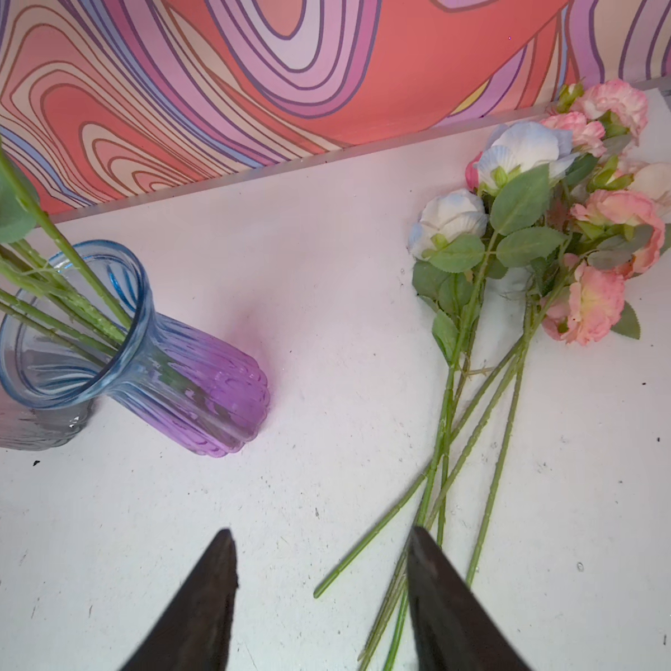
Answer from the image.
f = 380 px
If the image were flipped top to bottom before planning, on which side, right or left, would the purple-blue vase appear?
left
Which side of the pink rose near (572, 122) do I nudge, right or left, so it ends up closer to the middle of the image?
right
Counting everything to the gripper's right as seen by the camera, is the purple-blue vase one of the things counted?
no
From the camera's perspective, should a hand pushing the pink rose near (572, 122) sideways away from the gripper start on its left or right side?
left
